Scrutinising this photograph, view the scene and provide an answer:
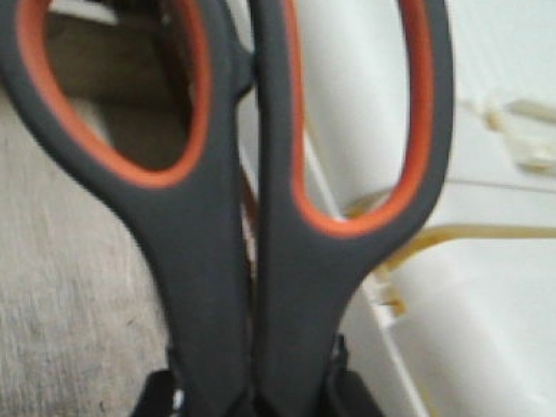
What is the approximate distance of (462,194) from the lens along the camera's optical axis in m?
0.196

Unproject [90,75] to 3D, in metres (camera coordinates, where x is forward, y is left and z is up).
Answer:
(0.296, 0.079, 0.056)

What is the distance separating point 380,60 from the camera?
21.2cm

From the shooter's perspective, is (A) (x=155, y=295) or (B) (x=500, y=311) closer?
(B) (x=500, y=311)

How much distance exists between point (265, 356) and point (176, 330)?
1.4 cm

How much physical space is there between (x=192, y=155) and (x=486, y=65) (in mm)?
175

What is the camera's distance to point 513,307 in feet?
0.585

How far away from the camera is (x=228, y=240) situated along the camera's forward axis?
0.334ft

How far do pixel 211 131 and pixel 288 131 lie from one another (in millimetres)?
11

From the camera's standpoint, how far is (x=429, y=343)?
175mm

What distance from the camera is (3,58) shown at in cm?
9.5

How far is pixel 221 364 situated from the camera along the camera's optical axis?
0.103 metres

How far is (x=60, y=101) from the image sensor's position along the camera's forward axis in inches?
3.82

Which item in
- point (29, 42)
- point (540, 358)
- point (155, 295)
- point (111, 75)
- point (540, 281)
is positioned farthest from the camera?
point (111, 75)

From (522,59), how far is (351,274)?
19.4cm

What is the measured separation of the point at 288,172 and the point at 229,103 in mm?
13

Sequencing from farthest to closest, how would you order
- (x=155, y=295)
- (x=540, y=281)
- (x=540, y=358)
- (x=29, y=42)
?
(x=155, y=295) → (x=540, y=281) → (x=540, y=358) → (x=29, y=42)

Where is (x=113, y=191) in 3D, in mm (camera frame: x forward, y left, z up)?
(98, 23, 2)

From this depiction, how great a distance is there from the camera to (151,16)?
0.282 meters

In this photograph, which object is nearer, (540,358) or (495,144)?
(540,358)

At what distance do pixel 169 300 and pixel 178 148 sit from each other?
0.244 metres

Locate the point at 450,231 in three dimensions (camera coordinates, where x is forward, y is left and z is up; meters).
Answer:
(0.188, -0.046, -0.006)

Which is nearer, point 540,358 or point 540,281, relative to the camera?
point 540,358
